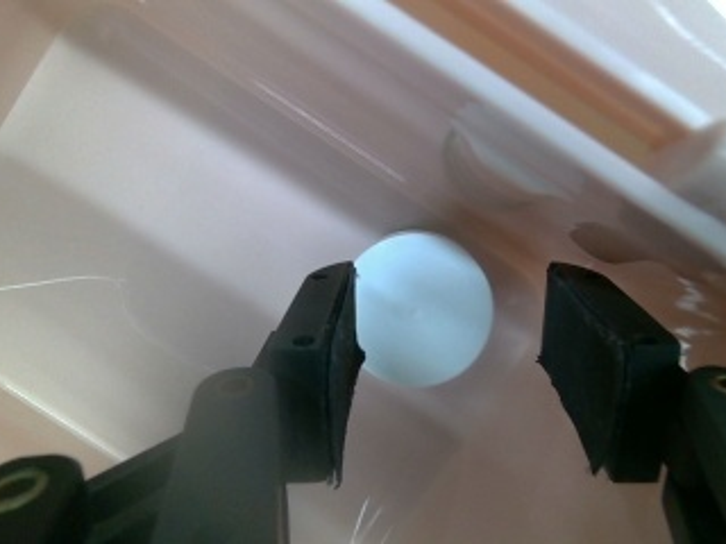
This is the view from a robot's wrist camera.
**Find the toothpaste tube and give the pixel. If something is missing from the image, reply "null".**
null

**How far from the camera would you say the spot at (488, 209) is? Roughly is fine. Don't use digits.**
One hundred seventy millimetres.

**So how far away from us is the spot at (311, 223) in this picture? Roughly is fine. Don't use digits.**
One hundred eighty-one millimetres.

